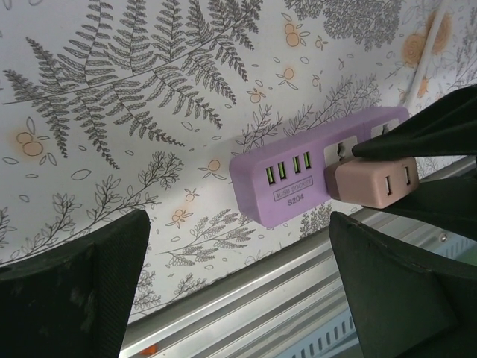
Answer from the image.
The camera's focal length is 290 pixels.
The distance from the fingertips to the pink plug is 0.09 m.
With the gripper as reference, the purple socket block sits to the right.
The along-axis distance from the fingertips to the purple socket block works out to 0.03 m.
